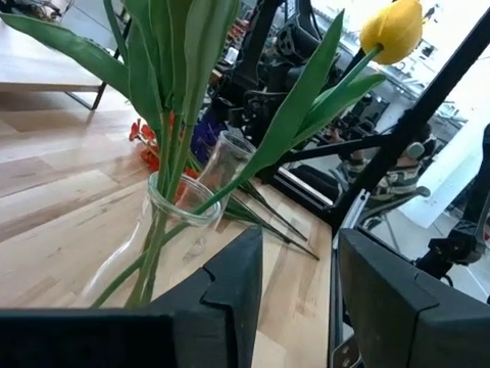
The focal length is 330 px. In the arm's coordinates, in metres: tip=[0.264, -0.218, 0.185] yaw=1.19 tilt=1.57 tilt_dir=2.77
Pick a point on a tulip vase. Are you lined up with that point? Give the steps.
Tulip vase: pixel (166, 230)
Where the gripper would land if lowered straight down: below the image
Gap right in the image ≈ -0.040 m
Gap up in the image ≈ 0.072 m
Image right, in the arm's axes = (cos(yaw), sin(yaw)) = (cos(1.19), sin(1.19)) = (0.372, 0.928)
Image up, in the arm's axes = (-sin(yaw), cos(yaw)) = (-0.928, 0.372)
Move = gap right × image right + gap up × image up = -0.040 × (0.372, 0.928) + 0.072 × (-0.928, 0.372) = (-0.082, -0.010) m
Goal = tip + move = (0.264, -0.218) + (-0.082, -0.010) = (0.182, -0.228) m
Distance to move = √((-0.082)² + (-0.010)²) = 0.083 m
Lined up (within 0.02 m)? 0.083 ≥ 0.02, so no
